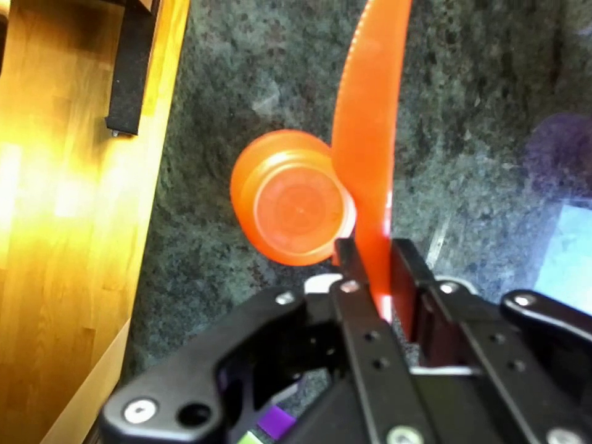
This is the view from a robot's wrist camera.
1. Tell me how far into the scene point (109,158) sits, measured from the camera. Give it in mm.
1184 mm
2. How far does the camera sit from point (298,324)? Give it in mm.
119 mm
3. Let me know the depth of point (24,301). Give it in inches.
49.3 in
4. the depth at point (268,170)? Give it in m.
0.213 m
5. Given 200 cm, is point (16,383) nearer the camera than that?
yes
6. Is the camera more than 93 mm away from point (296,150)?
yes
